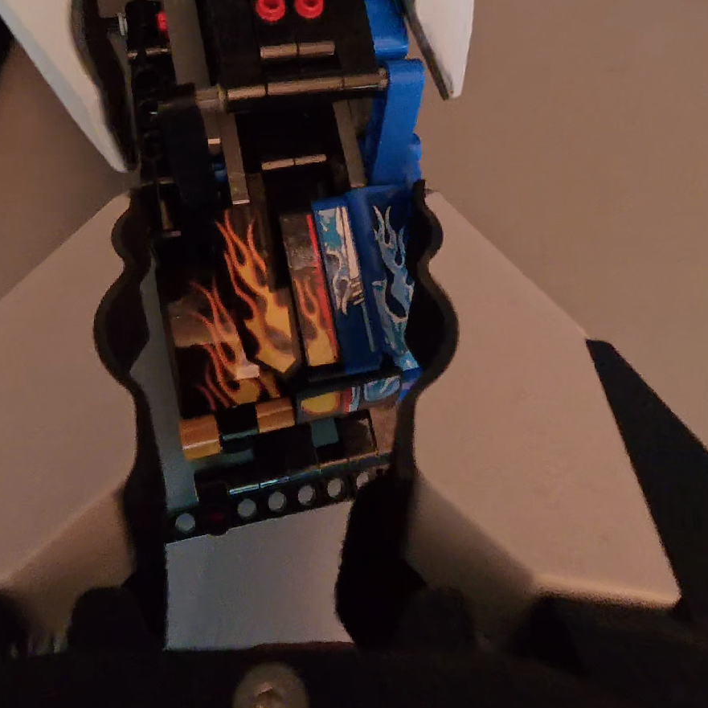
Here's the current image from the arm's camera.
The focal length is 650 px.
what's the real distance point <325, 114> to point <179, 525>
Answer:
approximately 106 millimetres
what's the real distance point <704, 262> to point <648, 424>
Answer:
approximately 175 millimetres
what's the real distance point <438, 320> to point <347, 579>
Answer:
approximately 112 millimetres
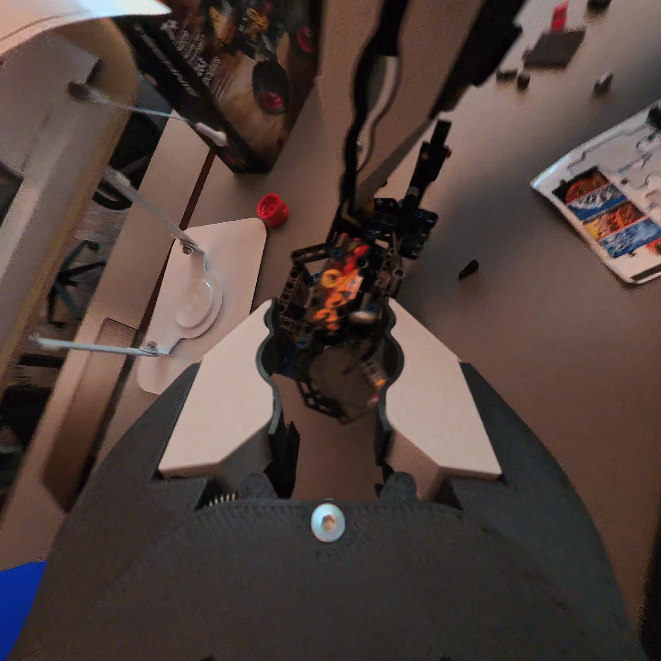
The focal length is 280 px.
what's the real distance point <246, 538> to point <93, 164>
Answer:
approximately 263 millimetres
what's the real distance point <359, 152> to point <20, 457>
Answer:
approximately 2433 millimetres
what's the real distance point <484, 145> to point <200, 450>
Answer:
approximately 306 millimetres
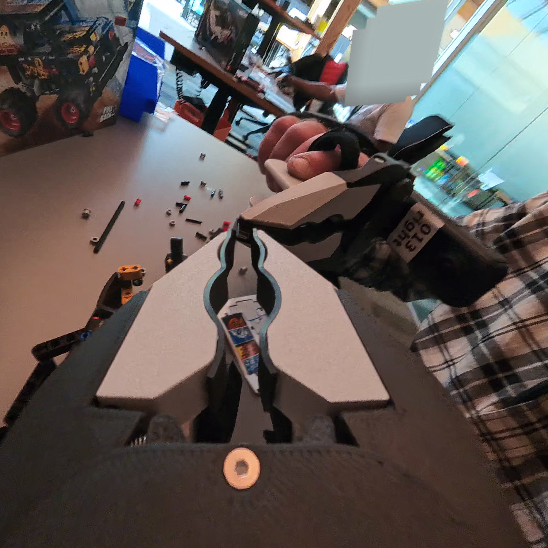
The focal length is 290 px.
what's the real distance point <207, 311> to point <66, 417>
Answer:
approximately 41 millimetres
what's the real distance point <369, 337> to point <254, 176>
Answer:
approximately 593 millimetres
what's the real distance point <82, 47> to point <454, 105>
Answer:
approximately 4436 millimetres
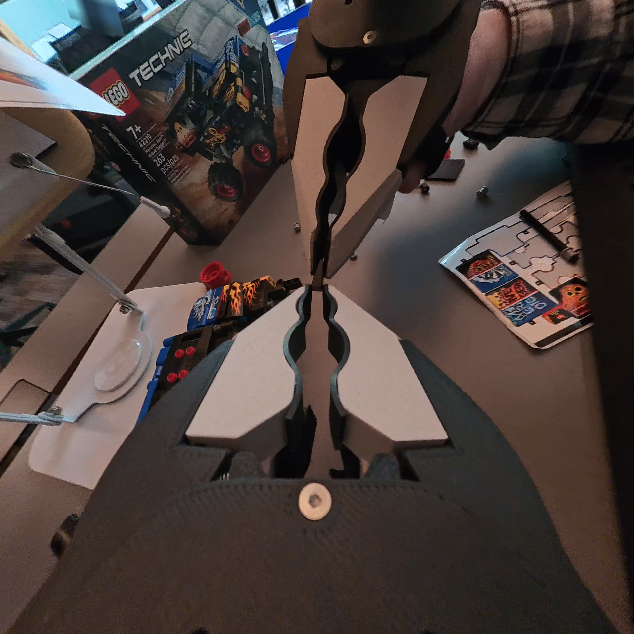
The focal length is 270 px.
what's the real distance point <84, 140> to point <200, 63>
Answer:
approximately 162 millimetres
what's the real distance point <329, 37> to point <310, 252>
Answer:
approximately 105 millimetres
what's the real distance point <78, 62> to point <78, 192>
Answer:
approximately 2253 millimetres
